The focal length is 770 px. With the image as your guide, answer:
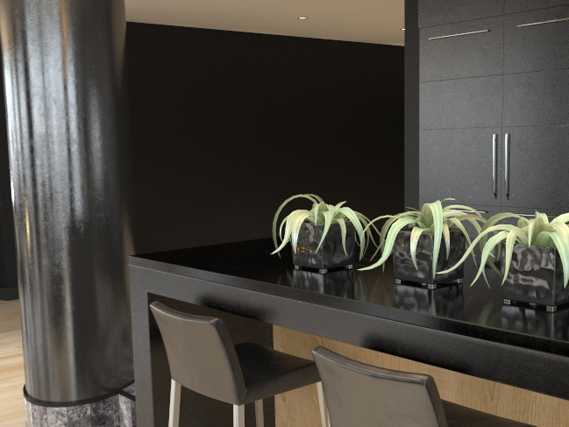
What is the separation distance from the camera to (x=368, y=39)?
10111 millimetres

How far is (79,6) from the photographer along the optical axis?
3669mm

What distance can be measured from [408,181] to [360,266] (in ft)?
11.4

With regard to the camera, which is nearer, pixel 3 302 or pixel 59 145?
pixel 59 145

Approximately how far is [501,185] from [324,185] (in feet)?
16.3

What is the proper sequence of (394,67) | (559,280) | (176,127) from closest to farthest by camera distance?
(559,280) → (176,127) → (394,67)

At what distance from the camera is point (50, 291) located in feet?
12.1

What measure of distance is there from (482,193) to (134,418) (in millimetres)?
2846

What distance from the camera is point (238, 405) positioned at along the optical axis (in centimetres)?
233

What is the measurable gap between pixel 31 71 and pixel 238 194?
5644 millimetres

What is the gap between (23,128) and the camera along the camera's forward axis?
365 cm

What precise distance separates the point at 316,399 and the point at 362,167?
7735 mm

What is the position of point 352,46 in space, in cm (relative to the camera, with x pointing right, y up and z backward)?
(88, 219, -1028)

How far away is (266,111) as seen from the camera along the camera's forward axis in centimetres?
941

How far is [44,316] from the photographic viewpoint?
3721 millimetres

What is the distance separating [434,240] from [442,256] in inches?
3.9

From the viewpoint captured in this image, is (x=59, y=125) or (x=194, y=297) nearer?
(x=194, y=297)

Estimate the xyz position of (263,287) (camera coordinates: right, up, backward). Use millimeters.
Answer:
(-61, -215, -2247)

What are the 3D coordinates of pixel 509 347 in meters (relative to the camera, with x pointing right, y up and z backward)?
(0.48, -0.28, -1.63)

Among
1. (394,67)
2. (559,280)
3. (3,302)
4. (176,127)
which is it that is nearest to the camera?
(559,280)

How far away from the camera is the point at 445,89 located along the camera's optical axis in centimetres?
551

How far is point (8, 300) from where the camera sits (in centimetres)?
742

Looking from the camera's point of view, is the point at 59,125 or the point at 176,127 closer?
the point at 59,125
